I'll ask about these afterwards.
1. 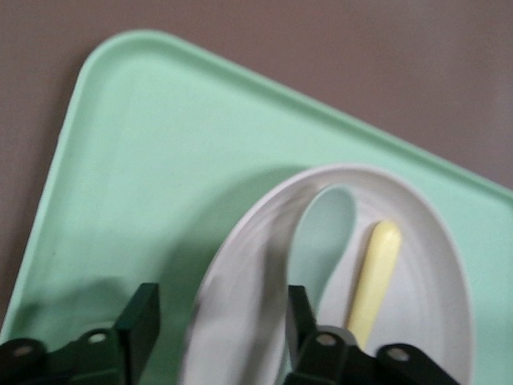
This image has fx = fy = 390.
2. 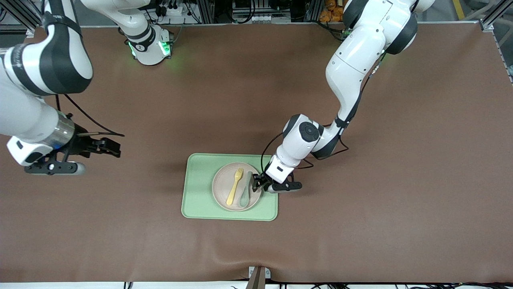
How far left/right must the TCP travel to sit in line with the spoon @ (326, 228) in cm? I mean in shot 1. 5.3 right
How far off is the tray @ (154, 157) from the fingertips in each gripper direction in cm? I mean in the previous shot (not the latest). 3.3 left, then 6.7 up, then 2.2 forward
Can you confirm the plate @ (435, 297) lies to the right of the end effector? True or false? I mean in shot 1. true
